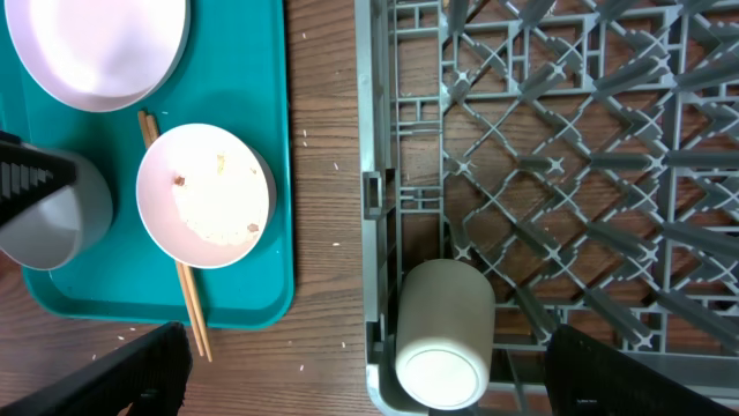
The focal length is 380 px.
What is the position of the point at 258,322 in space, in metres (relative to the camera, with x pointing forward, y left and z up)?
(0.350, 0.102, -0.109)

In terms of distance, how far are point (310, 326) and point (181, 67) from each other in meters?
0.270

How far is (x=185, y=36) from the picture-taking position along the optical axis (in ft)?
1.065

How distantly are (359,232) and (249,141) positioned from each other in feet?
0.426

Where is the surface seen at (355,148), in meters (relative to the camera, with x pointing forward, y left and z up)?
(0.327, 0.010, 0.050)

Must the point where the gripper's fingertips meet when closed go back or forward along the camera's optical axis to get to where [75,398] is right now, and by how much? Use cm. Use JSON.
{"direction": "back", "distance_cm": 3.5}

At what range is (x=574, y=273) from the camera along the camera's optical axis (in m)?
0.301

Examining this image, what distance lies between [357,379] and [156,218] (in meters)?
0.236

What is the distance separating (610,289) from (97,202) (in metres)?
0.455

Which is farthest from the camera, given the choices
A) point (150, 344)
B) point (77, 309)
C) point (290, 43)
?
point (77, 309)

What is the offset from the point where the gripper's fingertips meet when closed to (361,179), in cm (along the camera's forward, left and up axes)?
(13.3, 0.3, 5.1)

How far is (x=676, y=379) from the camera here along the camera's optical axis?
0.257 metres

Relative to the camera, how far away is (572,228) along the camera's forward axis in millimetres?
299

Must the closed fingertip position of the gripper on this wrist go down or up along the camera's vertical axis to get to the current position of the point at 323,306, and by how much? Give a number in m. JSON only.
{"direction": "down", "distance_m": 0.060}

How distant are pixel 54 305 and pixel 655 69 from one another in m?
0.570

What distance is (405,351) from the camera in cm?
22.9

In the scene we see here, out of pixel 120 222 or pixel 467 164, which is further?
pixel 120 222

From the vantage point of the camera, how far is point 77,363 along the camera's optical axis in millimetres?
421

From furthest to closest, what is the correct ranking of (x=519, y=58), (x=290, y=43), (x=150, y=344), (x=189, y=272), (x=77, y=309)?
(x=77, y=309) > (x=189, y=272) > (x=290, y=43) > (x=519, y=58) > (x=150, y=344)

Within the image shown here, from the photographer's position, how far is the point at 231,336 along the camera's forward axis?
1.240ft

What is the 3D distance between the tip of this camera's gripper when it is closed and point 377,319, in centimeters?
14.8

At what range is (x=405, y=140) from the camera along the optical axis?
0.312 metres

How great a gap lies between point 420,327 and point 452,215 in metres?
0.112

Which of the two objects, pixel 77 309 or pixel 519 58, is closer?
pixel 519 58

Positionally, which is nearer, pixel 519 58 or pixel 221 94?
pixel 519 58

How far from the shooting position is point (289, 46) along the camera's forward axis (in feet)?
1.066

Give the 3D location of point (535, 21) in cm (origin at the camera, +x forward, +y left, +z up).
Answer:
(26.5, -12.0, 13.2)
